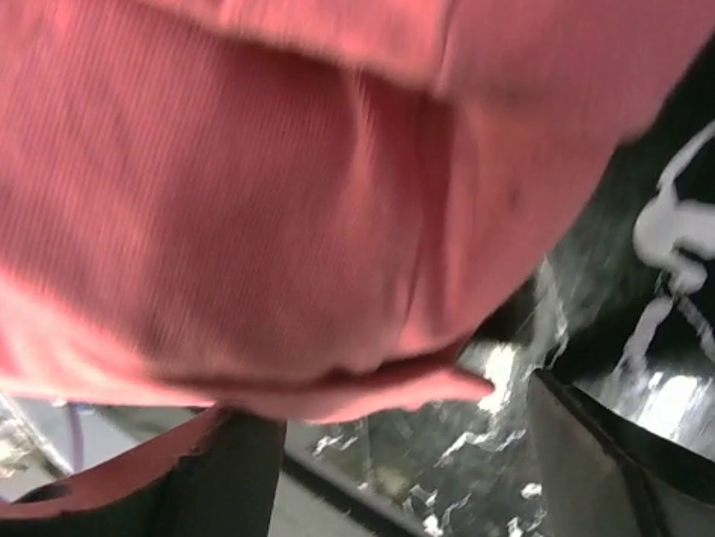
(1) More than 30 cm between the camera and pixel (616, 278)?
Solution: Nope.
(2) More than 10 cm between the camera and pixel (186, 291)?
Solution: Nope.
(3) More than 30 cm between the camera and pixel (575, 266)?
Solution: Nope.
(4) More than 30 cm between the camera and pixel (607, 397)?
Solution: Nope.
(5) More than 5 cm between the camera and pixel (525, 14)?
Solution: Yep.
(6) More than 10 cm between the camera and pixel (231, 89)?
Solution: Nope.
